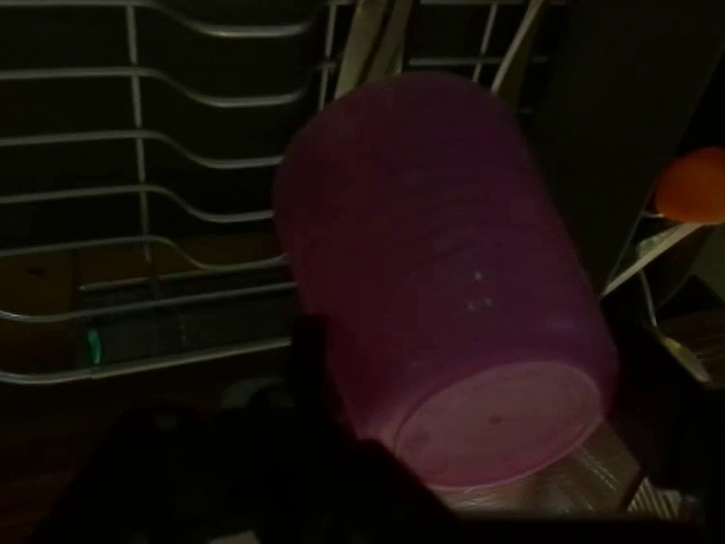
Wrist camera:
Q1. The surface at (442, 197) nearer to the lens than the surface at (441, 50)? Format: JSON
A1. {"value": true}

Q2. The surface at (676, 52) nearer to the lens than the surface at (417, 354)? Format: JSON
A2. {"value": false}

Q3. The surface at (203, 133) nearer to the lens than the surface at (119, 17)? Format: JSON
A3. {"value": false}

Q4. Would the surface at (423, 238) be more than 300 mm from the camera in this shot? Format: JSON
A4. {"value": false}

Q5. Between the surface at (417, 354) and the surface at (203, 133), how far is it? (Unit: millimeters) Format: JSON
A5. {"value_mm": 225}

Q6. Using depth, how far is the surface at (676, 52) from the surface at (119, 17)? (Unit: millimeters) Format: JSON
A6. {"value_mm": 228}

